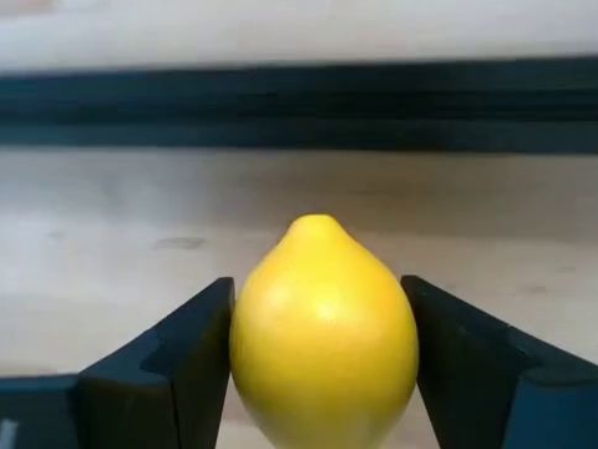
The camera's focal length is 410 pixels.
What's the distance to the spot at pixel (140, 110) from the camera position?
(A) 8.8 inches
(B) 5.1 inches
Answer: B
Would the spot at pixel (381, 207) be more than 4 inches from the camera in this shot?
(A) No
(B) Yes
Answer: B
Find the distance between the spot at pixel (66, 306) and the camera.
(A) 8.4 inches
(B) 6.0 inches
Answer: B
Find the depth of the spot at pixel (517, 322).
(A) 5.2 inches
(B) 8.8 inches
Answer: A
